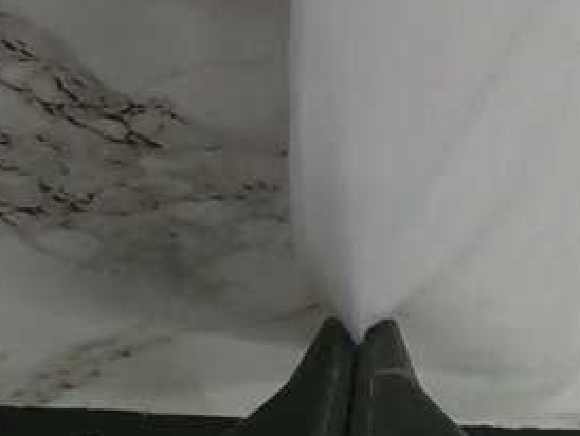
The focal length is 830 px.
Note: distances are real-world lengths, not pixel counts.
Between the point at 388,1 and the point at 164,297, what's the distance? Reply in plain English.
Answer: As the crow flies, the point at 388,1 to the point at 164,297 is 8.7 cm.
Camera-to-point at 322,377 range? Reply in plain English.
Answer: The point at 322,377 lies at roughly 11.2 cm from the camera.
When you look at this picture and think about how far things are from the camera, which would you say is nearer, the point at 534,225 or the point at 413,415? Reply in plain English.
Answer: In this photo, of the point at 534,225 and the point at 413,415, the one closer to the camera is the point at 413,415.
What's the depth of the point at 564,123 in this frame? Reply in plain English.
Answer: The point at 564,123 appears at a camera distance of 21.4 cm.
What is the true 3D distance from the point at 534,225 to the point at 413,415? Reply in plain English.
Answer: The real-world distance between the point at 534,225 and the point at 413,415 is approximately 13.8 cm.
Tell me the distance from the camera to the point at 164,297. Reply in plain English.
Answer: The depth of the point at 164,297 is 20.3 cm.
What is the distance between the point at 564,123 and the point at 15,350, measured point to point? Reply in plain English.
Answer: The real-world distance between the point at 564,123 and the point at 15,350 is approximately 14.7 cm.
